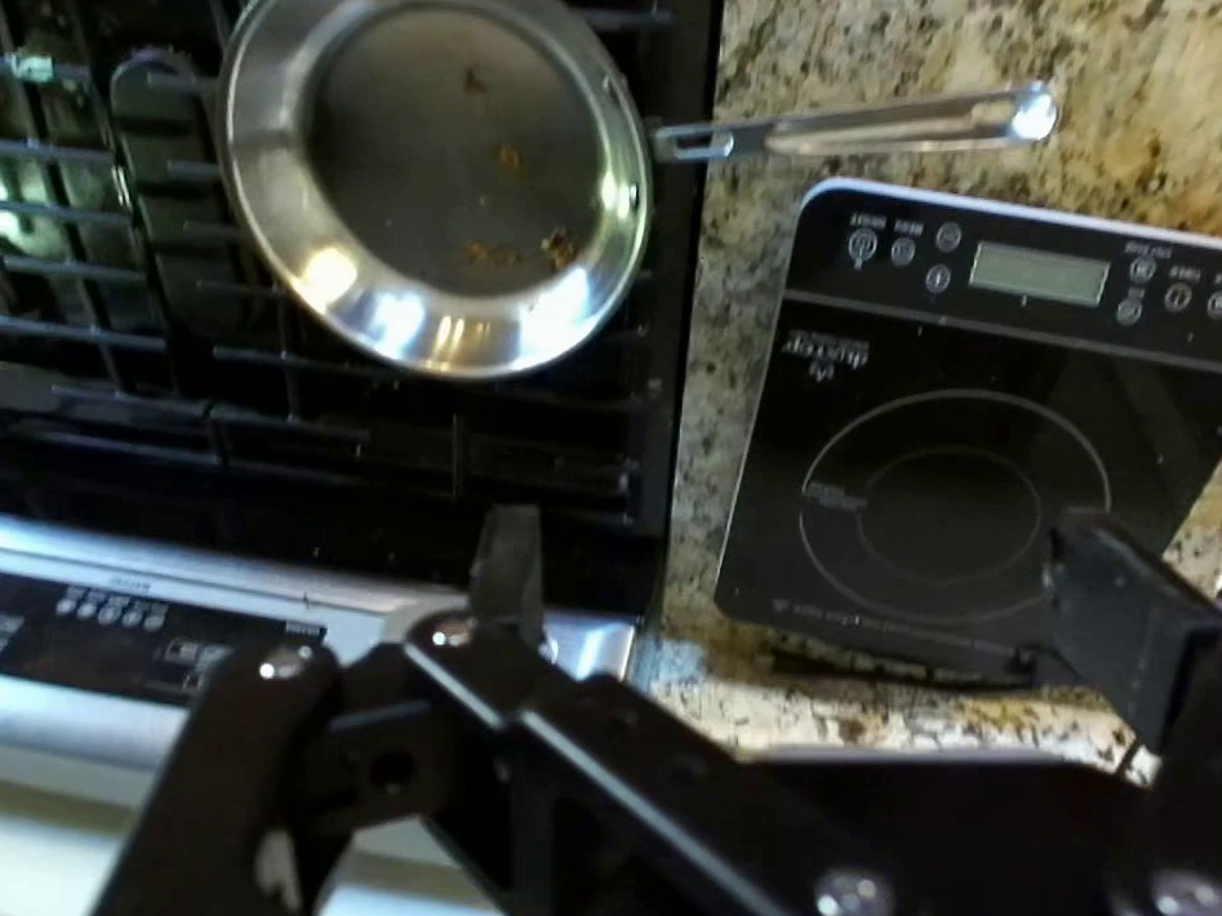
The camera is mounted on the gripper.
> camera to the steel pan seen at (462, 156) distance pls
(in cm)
Around 60.5 cm.
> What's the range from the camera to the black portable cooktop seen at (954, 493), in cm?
Estimated at 64.7 cm.
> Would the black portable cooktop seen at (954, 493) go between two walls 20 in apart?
Yes
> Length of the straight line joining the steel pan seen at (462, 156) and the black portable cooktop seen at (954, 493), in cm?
It's about 39.6 cm.
